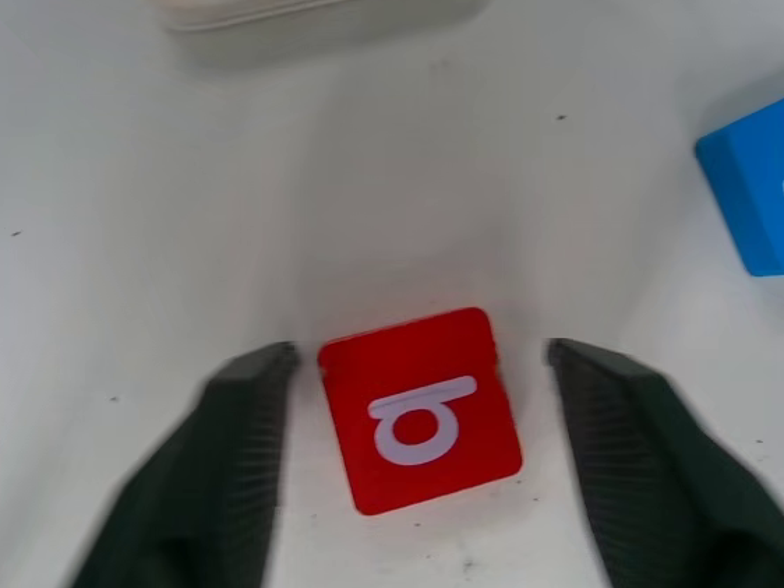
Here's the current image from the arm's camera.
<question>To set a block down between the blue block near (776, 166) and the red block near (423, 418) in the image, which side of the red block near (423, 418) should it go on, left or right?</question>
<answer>right</answer>
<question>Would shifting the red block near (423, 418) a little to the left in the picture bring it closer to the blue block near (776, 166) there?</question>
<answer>no</answer>
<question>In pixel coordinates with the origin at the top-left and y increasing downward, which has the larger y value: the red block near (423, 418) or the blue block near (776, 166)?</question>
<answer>the red block</answer>
